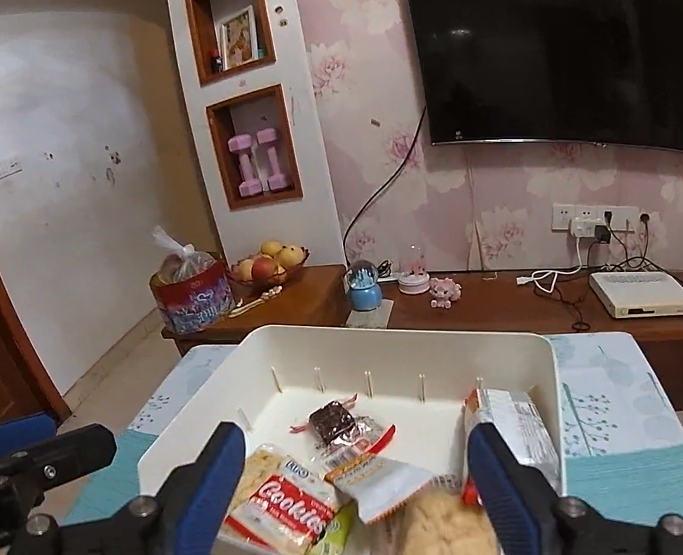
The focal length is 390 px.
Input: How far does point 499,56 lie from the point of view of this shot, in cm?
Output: about 94.6 cm
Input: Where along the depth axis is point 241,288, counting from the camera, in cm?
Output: about 116.2 cm
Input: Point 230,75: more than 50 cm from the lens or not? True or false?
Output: true
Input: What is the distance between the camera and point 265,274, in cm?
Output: about 113.4 cm
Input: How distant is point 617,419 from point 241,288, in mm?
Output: about 1047 mm
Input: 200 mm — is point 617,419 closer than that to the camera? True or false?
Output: false
